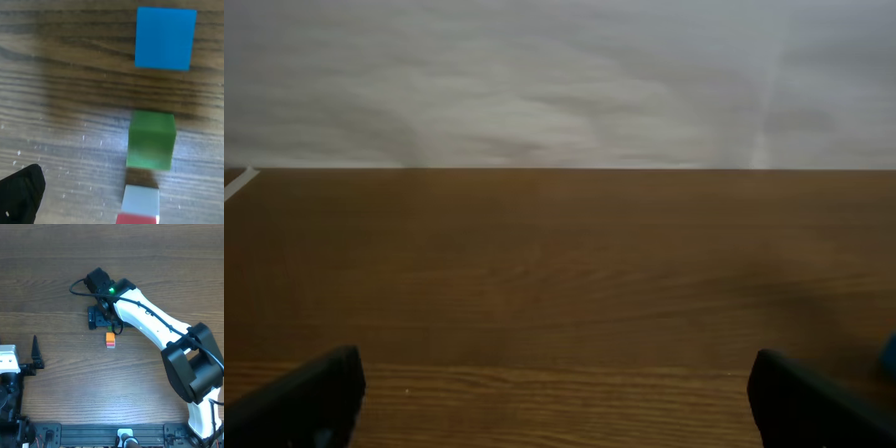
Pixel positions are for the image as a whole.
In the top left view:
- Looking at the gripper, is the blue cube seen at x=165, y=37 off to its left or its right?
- right
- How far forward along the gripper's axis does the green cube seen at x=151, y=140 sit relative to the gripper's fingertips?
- 18 millimetres
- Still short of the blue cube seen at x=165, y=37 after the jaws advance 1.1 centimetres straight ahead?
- yes
